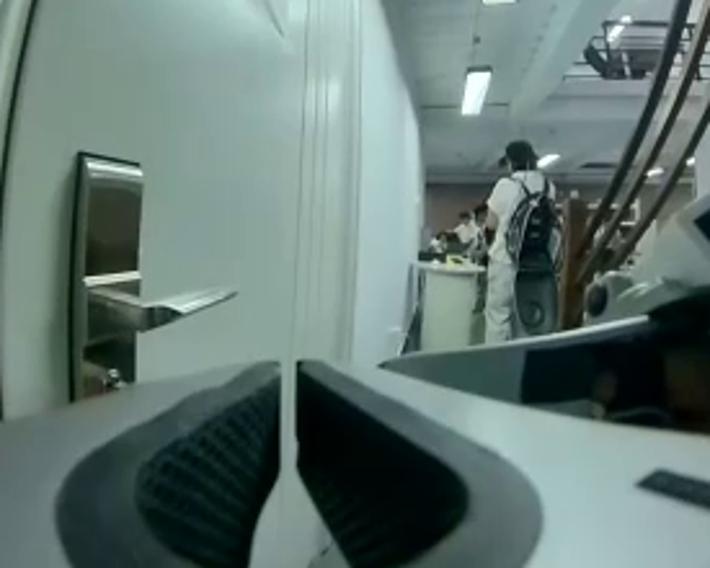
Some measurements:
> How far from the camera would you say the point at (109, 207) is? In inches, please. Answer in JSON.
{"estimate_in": 10.8}
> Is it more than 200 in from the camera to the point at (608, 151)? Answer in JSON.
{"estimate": false}
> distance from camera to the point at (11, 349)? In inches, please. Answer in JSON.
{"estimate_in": 8.5}
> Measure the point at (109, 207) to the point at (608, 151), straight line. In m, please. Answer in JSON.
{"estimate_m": 4.956}
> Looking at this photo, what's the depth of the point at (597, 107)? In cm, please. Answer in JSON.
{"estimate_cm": 357.3}
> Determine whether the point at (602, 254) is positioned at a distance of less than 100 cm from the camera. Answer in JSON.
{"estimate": false}
